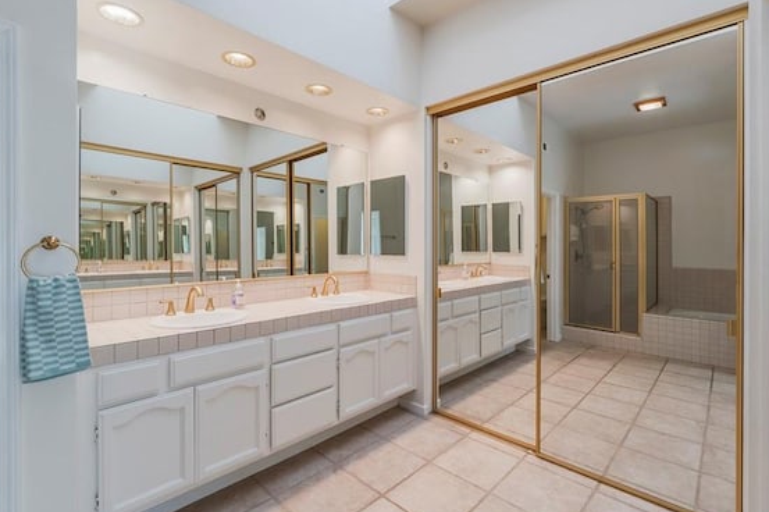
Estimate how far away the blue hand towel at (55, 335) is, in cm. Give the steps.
Edges: (55, 276), (55, 378)
True size ≈ 36.1 cm
Apparent size = 378 − 276 = 102 px
Focal length ≈ 360 px
Distance = focal length × true size ÷ apparent size = 360 × 36.1 ÷ 102 = 127.4 cm
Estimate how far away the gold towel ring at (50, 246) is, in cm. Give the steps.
Edges: (19, 259), (79, 254)
True size ≈ 22.0 cm
Apparent size = √((79 − 19)² + (259 − 254)²) = 60 px
Distance = focal length × true size ÷ apparent size = 360 × 22.0 ÷ 60 = 132.0 cm
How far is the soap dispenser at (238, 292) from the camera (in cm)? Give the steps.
Edges: (238, 279), (237, 309)
True size ≈ 19.2 cm
Apparent size = √((238 − 237)² + (309 − 279)²) = 30 px
Distance = focal length × true size ÷ apparent size = 360 × 19.2 ÷ 30 = 230.4 cm
